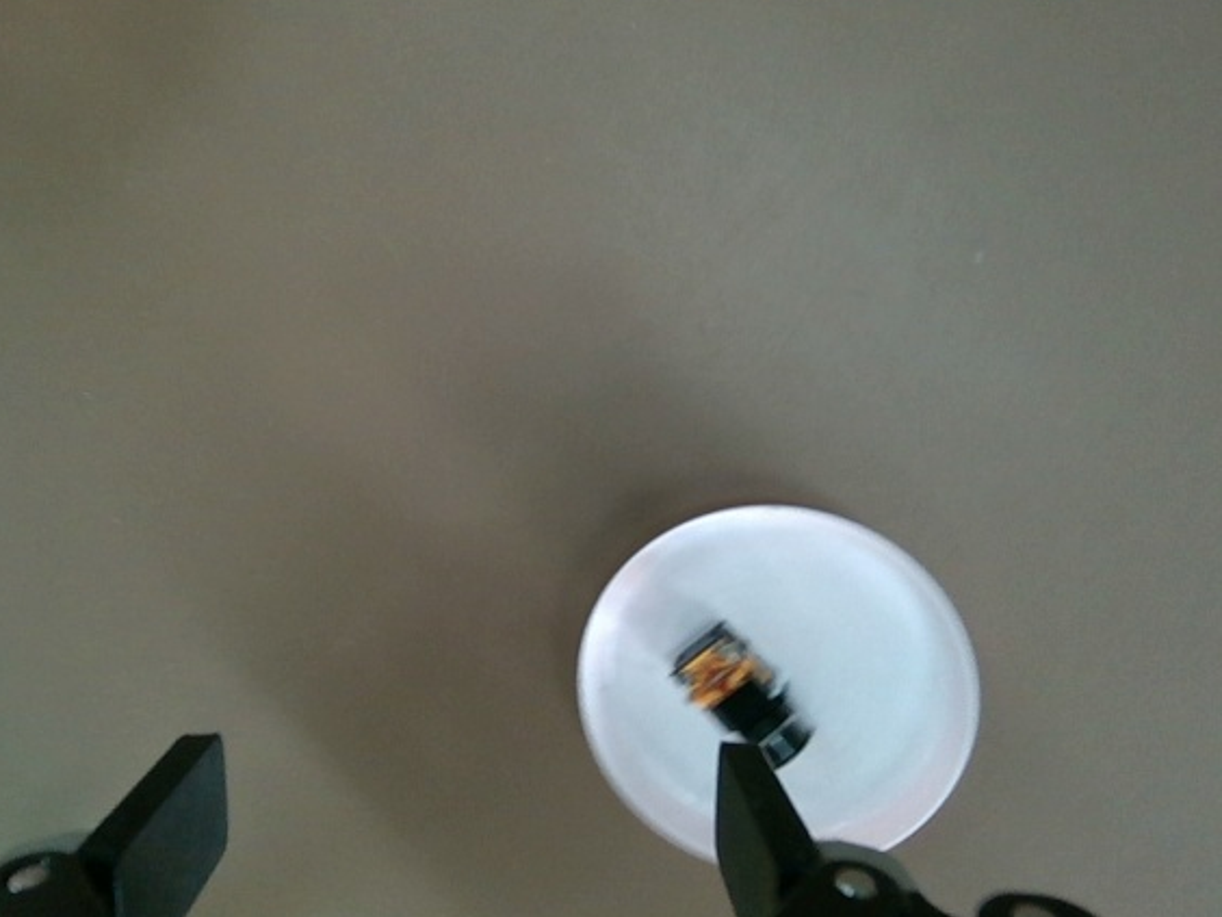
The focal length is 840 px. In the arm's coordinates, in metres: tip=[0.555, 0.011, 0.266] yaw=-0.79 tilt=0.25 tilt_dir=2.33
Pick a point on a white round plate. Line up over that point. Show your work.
White round plate: pixel (828, 603)
Spot straight below the gripper: (642, 516)
Offset right in the image ≈ 0.091 m
Offset up in the image ≈ -0.038 m
Image right, in the arm's axes = (cos(yaw), sin(yaw)) = (cos(-0.79), sin(-0.79)) = (0.704, -0.710)
Image up, in the arm's axes = (-sin(yaw), cos(yaw)) = (0.710, 0.704)
Move = offset right × image right + offset up × image up = 0.091 × (0.704, -0.710) + (-0.038) × (0.710, 0.704) = (0.037, -0.091) m
Goal = tip + move = (0.555, 0.011) + (0.037, -0.091) = (0.592, -0.080) m
Distance to move = √(0.037² + (-0.091)²) = 0.098 m
Lined up to begin with (within 0.02 m)? 0.098 ≥ 0.02, so no
